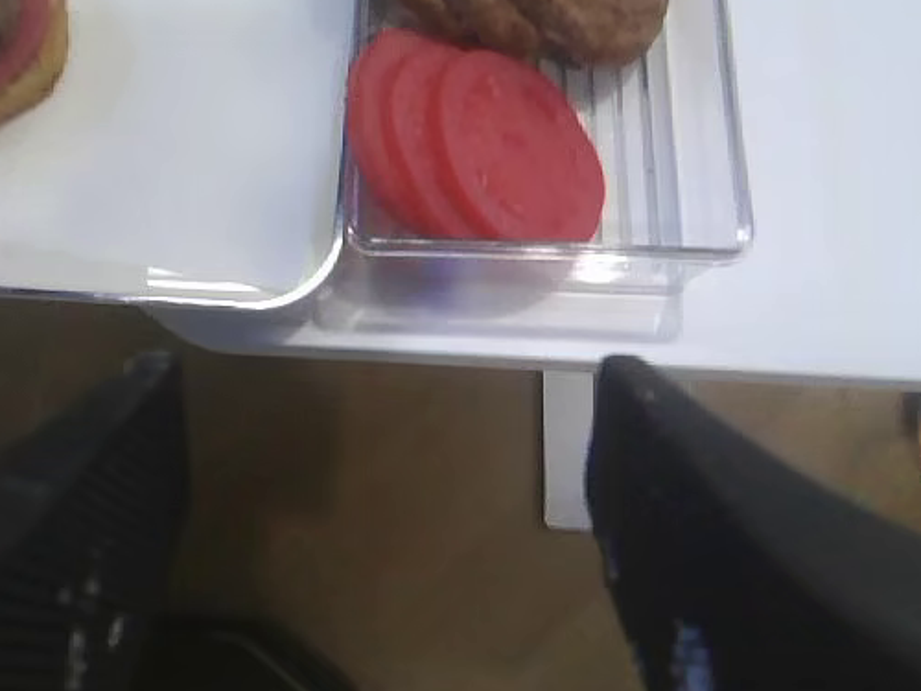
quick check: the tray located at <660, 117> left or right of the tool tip right
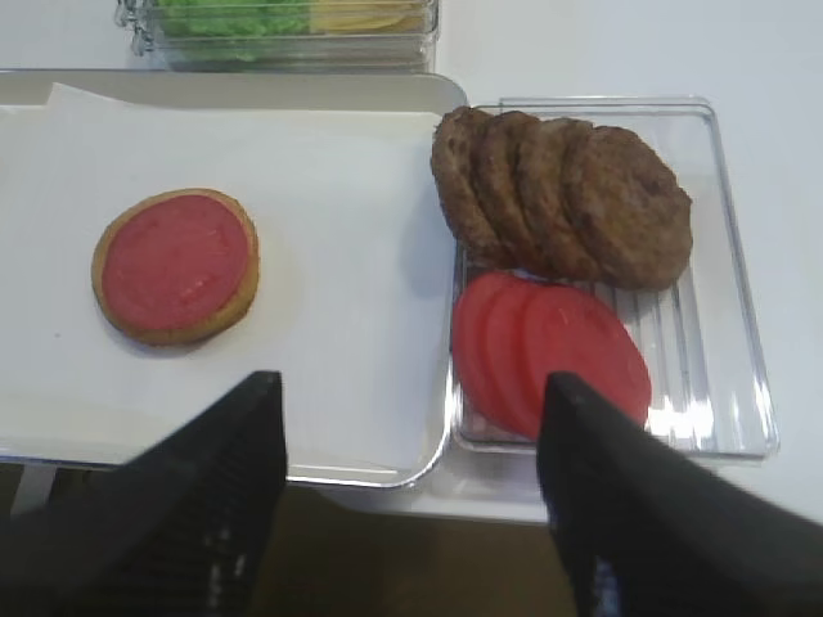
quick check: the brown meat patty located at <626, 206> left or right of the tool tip right
